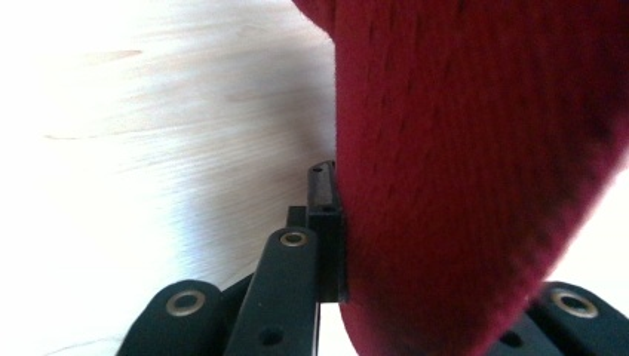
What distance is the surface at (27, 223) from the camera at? 13.1 cm
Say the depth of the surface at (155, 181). 15.2 cm
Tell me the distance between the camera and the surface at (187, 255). 13.8 cm
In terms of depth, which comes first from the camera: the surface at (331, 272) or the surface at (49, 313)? the surface at (331, 272)
